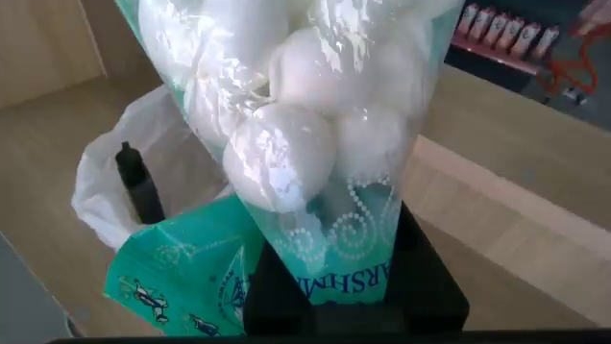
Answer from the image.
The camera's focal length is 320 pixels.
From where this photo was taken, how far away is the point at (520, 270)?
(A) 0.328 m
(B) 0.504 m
(B) 0.504 m
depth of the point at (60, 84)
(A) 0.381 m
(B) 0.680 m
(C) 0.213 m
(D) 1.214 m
(B) 0.680 m
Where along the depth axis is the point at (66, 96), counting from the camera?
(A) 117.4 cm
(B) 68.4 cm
(B) 68.4 cm
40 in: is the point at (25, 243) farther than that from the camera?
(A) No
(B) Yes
(A) No
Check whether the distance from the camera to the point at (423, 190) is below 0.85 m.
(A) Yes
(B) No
(A) Yes
